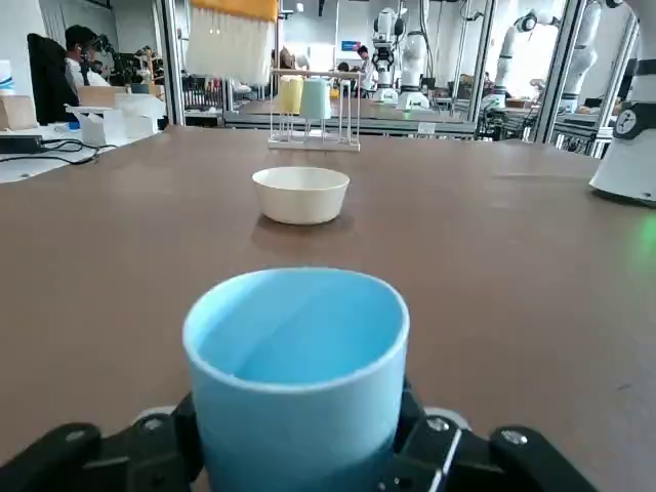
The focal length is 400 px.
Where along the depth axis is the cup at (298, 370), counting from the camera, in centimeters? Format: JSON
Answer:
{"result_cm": 16.2}
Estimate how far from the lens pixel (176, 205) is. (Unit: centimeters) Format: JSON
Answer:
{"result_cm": 51.9}
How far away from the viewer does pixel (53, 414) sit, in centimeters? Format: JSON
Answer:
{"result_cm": 19.5}
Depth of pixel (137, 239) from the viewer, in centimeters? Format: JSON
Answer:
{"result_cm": 40.6}
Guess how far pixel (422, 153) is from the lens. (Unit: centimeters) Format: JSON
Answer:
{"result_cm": 99.8}
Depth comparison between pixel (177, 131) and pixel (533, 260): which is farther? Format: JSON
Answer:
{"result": "pixel (177, 131)"}
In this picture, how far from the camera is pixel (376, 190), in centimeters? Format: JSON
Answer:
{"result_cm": 63.0}
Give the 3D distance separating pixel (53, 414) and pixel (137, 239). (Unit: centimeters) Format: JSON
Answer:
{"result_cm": 23.9}
